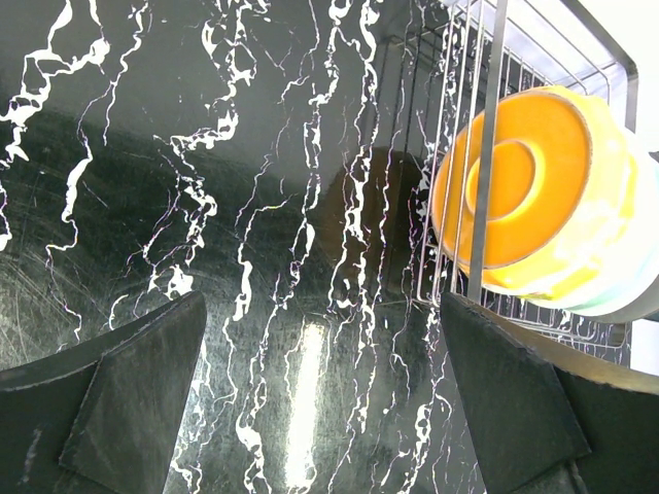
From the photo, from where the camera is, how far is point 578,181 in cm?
31.0

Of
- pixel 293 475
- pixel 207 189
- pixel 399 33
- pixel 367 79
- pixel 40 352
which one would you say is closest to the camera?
pixel 40 352

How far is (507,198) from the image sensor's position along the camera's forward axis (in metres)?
0.360

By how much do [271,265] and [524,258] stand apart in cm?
21.9

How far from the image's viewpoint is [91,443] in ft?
0.251

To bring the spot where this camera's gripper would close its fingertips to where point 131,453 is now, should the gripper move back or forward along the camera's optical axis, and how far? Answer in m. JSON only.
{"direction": "back", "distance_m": 0.057}

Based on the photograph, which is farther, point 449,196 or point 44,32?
point 449,196

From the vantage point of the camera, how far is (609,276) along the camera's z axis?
36.3 cm

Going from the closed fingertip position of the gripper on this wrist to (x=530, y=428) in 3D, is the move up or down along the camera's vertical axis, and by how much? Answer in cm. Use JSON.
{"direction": "down", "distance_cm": 1.9}

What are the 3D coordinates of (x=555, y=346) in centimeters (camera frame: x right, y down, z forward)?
(5.3, 2.3, 9.4)

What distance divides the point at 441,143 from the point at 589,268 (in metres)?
0.227

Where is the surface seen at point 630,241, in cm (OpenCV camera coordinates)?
(26.4, -0.8, 35.0)

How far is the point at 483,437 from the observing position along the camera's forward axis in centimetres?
11.2

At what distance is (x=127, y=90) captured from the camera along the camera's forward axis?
306 millimetres

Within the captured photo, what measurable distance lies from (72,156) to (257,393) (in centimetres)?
24.0

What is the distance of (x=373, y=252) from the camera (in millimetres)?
435

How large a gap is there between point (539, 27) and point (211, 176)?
47.0cm

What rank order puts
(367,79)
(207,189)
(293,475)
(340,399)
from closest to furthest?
(207,189), (293,475), (340,399), (367,79)

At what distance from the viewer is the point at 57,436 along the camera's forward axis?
6.7cm

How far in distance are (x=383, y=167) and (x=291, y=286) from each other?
6.77 inches

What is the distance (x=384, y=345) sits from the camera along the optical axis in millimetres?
439

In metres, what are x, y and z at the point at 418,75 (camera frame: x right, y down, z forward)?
(0.106, -0.211, 0.482)

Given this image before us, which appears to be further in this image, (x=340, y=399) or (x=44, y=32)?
(x=340, y=399)

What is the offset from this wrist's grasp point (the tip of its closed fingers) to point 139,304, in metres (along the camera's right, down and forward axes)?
(-0.145, 0.022, 0.158)

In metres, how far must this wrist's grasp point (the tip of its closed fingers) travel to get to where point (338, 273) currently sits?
0.260

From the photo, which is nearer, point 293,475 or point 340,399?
point 293,475

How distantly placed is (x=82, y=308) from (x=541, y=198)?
1.204 ft
